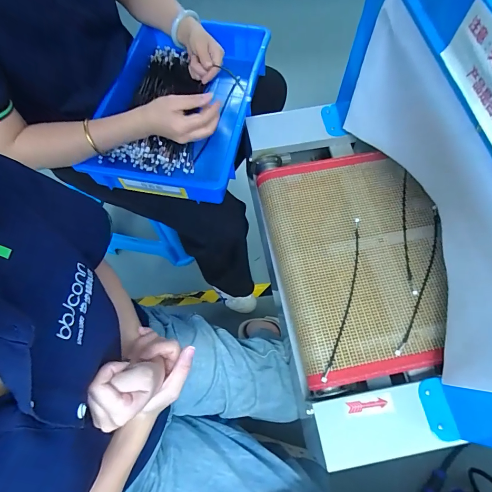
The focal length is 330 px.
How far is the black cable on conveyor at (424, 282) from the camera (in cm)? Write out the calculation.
Endpoints: (437, 208), (398, 355)
Real size ≈ 25.3 cm
Size in pixels = √((437 - 398)² + (355 - 208)²) = 152 px
Distance from the camera = focal length · real size / size in pixels = 330 · 25.3 / 152 = 54.9 cm
